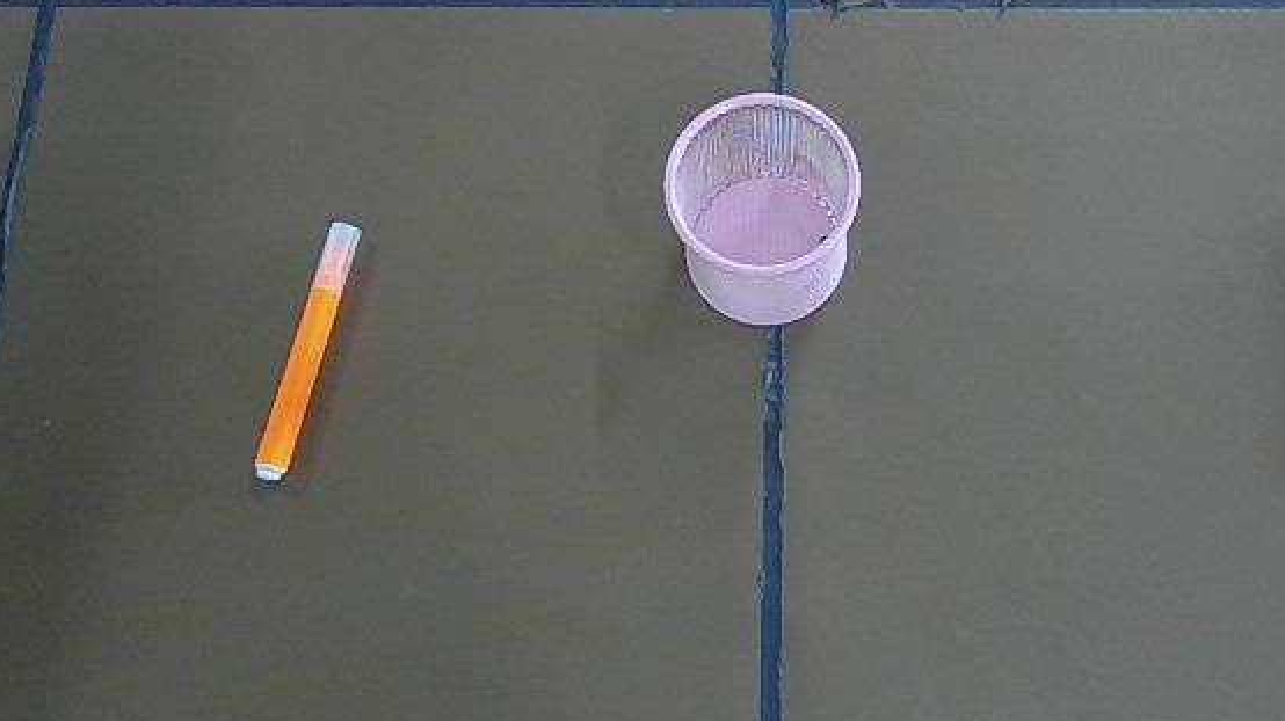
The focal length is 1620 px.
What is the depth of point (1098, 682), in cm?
76.8
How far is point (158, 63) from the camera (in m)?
0.886
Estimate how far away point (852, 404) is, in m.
0.820
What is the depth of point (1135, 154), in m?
0.865
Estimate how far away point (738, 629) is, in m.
0.780
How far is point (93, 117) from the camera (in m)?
0.867
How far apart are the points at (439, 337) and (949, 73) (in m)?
0.306
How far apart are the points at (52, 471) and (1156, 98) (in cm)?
59.8
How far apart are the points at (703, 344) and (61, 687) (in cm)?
34.2
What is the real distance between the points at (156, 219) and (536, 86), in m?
0.209
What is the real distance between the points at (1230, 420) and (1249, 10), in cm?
23.2
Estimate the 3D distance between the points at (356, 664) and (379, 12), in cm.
34.7
